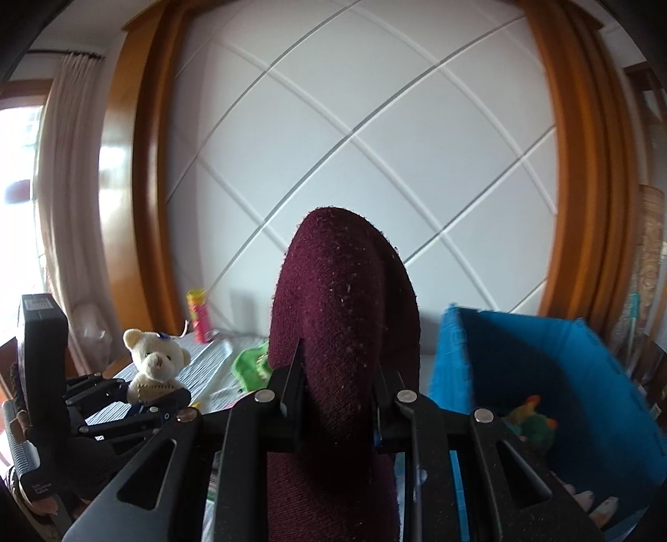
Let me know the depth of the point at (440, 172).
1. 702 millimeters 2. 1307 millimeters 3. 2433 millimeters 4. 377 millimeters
1
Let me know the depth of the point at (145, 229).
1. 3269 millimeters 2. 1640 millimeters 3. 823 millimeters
3
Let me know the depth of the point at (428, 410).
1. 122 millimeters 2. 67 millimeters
2
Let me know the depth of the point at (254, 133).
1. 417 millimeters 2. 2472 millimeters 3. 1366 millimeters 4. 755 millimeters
4
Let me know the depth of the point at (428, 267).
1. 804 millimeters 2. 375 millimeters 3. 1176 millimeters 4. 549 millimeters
1
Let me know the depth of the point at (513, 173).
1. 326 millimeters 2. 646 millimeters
2
